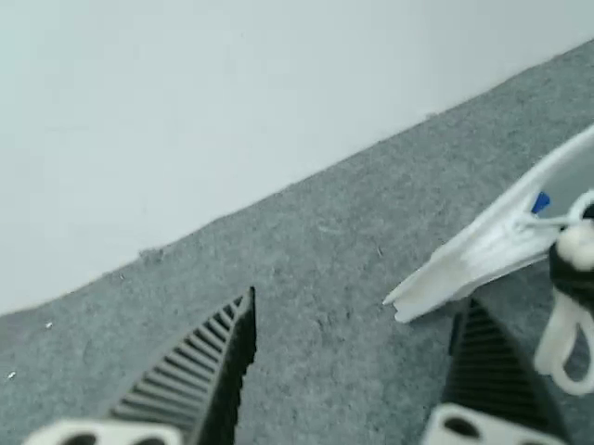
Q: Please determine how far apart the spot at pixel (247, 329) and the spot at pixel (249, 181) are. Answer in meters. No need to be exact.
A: Estimated: 0.40 m.
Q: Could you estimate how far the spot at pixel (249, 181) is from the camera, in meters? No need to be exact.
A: Looks like 0.51 m.
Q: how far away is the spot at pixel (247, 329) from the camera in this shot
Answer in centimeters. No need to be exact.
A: It's roughly 12 cm from the lens.
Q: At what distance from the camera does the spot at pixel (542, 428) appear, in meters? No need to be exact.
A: The spot at pixel (542, 428) sits about 0.07 m away.
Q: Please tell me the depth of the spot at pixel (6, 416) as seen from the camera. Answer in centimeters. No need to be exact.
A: Approximately 41 cm.
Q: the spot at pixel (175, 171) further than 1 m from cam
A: nope
